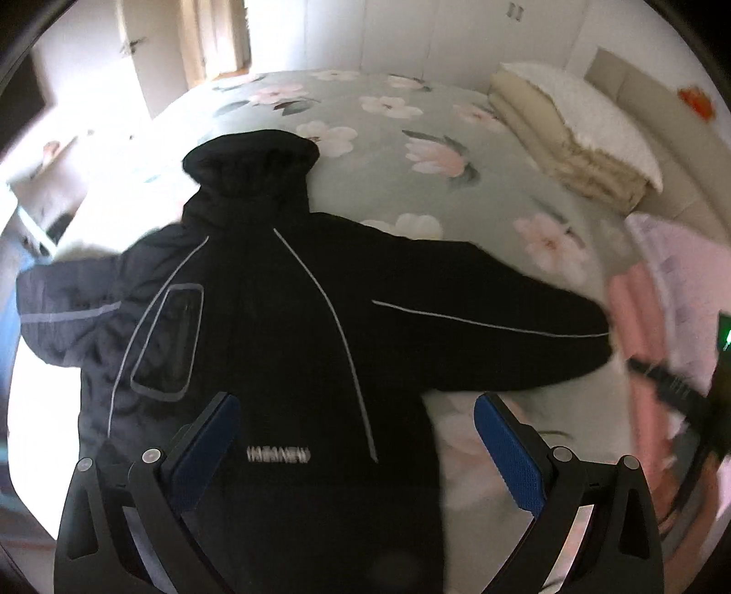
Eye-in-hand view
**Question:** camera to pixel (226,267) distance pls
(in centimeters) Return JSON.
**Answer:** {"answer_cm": 39.5}

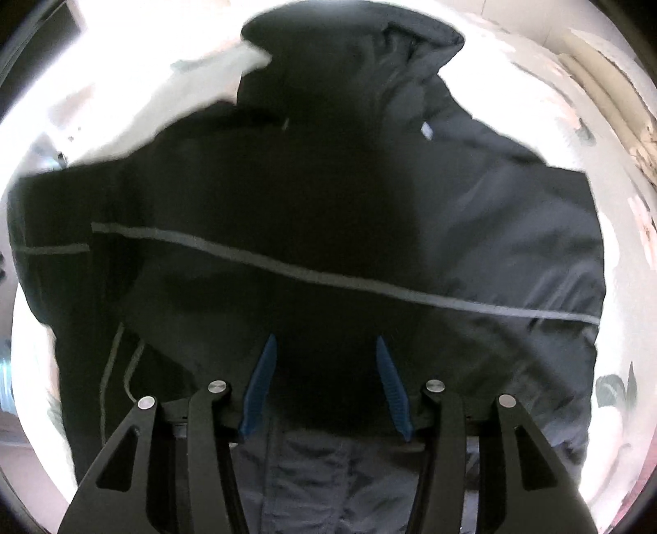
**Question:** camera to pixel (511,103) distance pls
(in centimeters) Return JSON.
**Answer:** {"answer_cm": 20.2}

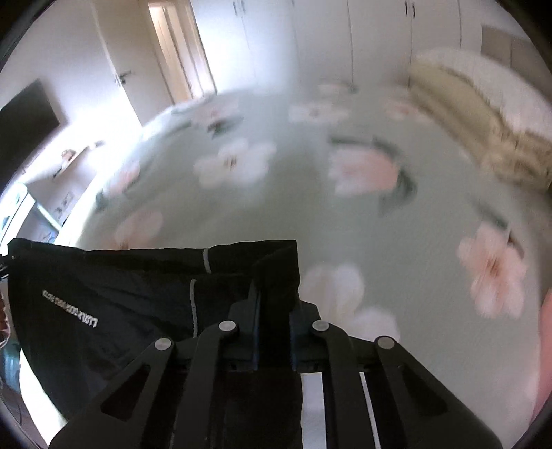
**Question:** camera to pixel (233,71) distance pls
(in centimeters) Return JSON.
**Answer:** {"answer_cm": 134.2}

